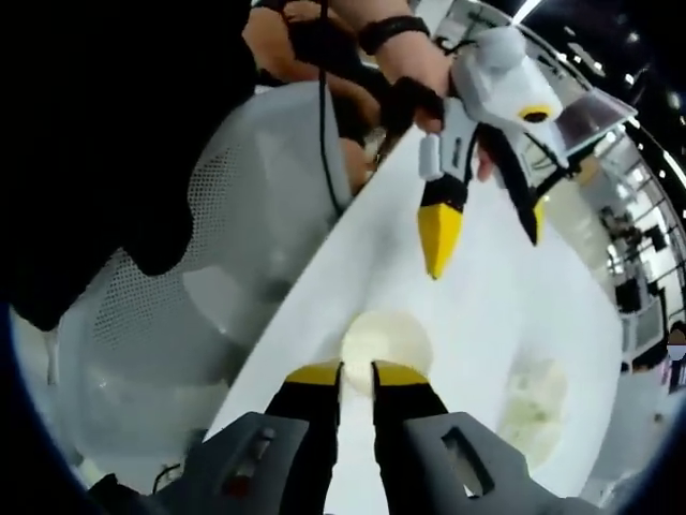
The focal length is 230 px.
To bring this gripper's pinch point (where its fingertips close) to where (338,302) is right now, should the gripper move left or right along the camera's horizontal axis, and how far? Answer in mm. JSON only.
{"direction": "left", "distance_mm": 30}

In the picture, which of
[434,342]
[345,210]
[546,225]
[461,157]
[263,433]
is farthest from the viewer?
[546,225]

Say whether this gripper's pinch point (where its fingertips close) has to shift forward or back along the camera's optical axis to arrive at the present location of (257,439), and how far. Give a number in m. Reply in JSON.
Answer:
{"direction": "back", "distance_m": 0.080}

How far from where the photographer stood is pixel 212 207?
163 mm

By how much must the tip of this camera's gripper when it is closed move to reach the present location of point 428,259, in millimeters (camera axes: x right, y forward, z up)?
(36, 13, 57)

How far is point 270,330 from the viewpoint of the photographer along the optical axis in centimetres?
22.3

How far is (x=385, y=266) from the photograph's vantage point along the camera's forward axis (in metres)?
0.28

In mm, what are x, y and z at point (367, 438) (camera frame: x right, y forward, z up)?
(13, 195, -195)

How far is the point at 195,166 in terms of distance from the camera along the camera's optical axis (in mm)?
130

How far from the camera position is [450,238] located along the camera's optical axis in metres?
0.14

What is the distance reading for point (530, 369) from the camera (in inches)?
10.37

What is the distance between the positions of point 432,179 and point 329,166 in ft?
0.49

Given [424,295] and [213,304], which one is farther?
[424,295]

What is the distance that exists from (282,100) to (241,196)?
9.8cm

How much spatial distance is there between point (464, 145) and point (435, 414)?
0.16 m

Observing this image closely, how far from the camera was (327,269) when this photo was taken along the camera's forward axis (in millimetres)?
263

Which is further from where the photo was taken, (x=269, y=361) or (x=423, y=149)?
(x=269, y=361)

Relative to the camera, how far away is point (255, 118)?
0.15 meters

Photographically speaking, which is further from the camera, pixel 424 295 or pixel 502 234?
pixel 502 234

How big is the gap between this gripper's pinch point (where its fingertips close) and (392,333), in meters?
0.04

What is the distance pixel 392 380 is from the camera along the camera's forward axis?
0.292ft

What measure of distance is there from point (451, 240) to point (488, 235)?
0.886 feet

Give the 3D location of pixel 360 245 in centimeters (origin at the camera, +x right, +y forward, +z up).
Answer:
(0.7, 28.4, 2.0)

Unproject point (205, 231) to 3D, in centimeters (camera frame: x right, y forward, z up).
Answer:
(-13.0, 16.6, 2.6)

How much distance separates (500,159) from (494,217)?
231mm

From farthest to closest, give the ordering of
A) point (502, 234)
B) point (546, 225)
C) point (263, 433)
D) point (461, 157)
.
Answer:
1. point (546, 225)
2. point (502, 234)
3. point (461, 157)
4. point (263, 433)

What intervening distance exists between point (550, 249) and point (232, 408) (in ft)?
2.14
